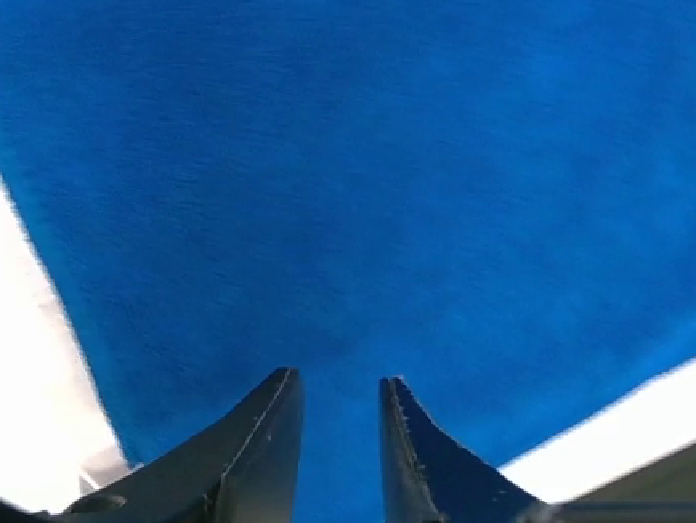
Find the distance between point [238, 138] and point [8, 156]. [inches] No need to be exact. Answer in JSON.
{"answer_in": 2}
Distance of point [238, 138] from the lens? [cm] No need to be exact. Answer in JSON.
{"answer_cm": 16}
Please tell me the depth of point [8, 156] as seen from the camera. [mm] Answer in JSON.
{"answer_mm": 138}
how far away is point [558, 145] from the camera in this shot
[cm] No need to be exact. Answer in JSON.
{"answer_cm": 19}
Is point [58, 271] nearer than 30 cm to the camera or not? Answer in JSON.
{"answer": true}
